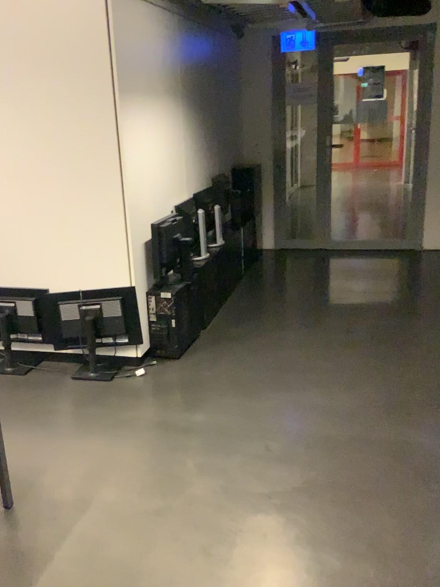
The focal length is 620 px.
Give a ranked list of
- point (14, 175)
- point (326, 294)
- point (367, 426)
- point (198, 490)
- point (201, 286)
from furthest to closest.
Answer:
point (326, 294) → point (201, 286) → point (14, 175) → point (367, 426) → point (198, 490)

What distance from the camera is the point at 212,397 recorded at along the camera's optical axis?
333 cm

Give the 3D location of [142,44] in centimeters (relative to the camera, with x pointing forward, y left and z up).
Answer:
(357, 44, 143)

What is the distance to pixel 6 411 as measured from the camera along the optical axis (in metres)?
3.22

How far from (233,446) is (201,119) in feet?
9.32

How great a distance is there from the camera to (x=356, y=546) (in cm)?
216

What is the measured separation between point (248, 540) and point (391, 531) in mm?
514

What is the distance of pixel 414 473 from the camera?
2.57 metres

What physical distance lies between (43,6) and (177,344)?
2027 millimetres

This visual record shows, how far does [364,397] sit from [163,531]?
1.42 meters

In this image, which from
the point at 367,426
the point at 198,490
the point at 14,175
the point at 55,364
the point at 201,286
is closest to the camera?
the point at 198,490

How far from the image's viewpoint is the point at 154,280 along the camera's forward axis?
3.80 meters

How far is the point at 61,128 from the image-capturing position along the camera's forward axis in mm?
3417

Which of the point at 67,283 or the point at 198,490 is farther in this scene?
the point at 67,283

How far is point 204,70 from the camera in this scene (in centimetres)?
481

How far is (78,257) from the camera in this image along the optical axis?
362 cm

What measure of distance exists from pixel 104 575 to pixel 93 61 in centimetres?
249

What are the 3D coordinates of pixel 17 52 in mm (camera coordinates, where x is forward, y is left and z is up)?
(3348, 1098, 1304)

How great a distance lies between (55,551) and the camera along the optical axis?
2168 millimetres

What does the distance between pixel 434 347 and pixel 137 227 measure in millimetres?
1959

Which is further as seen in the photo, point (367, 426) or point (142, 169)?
point (142, 169)

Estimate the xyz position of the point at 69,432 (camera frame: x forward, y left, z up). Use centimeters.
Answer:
(300, 73, -68)
